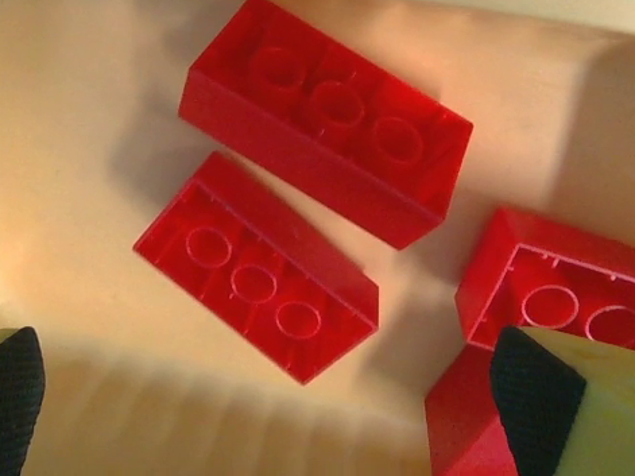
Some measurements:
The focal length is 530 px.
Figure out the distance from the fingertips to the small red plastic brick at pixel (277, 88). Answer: 5.7 centimeters.
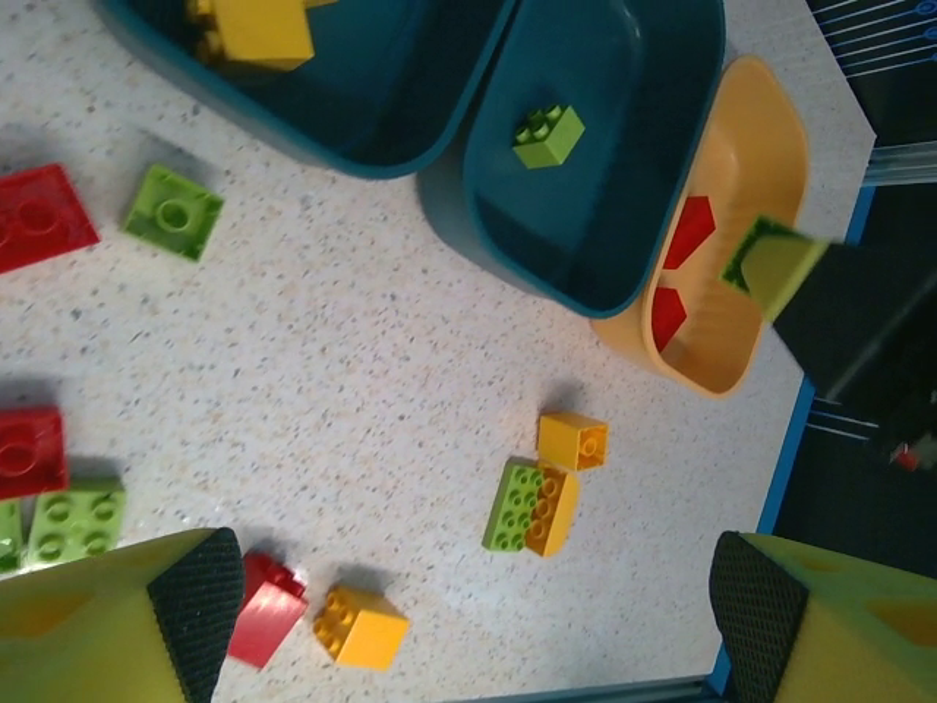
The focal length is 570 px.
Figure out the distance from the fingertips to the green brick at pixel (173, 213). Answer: 21.6 centimeters.
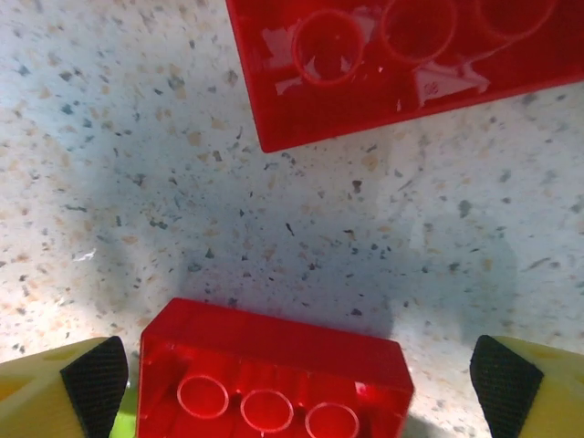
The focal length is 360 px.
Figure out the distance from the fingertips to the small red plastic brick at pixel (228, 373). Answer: 1.8 centimeters.
